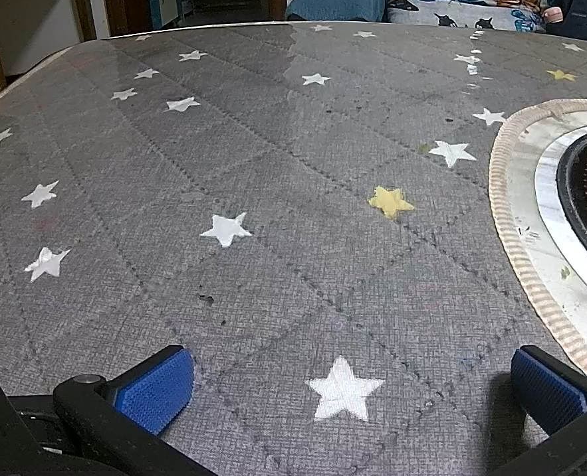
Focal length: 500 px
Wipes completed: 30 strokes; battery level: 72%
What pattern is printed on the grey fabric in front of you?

It has a pattern of scattered stars, mostly white with a few yellow.

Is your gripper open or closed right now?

It is open.

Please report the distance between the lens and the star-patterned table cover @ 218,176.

9.4 inches

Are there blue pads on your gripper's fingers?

Yes, both of the fingers have blue pads.

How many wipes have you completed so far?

30 strokes

